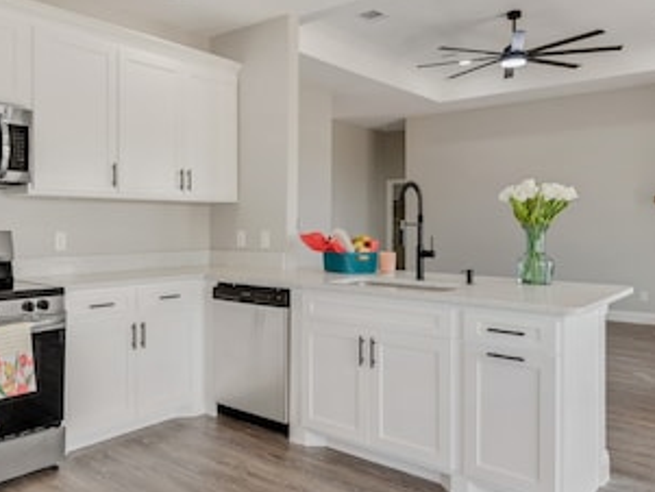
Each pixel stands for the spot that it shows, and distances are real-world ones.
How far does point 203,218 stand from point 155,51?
135 cm

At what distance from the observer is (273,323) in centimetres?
366

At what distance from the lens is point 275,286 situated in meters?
3.60

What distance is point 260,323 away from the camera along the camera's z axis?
3.71m

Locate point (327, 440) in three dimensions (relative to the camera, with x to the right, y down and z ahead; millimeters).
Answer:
(-21, 1094, 3510)

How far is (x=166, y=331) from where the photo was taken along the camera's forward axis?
3.73m

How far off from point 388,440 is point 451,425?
373 millimetres

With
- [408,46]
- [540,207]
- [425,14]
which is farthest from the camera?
[408,46]

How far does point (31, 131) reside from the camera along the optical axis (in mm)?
3152

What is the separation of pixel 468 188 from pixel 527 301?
21.5 feet

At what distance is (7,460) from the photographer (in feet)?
9.16

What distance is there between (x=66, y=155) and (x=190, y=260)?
1.44 metres

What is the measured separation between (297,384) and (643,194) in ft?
20.1

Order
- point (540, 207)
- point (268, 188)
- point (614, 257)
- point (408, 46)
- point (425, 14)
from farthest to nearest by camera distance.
point (614, 257), point (408, 46), point (425, 14), point (268, 188), point (540, 207)

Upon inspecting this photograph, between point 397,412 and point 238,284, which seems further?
point 238,284

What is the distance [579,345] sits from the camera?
9.35 feet

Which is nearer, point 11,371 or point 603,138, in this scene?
point 11,371

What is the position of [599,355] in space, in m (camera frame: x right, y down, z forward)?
(1.28, 0.52, 3.15)

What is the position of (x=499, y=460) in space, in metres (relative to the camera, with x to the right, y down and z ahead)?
(0.73, 0.94, 2.84)

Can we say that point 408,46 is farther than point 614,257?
No

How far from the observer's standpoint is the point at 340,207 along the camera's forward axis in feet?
31.9

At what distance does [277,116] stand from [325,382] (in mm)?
1917

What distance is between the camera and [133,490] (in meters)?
2.84
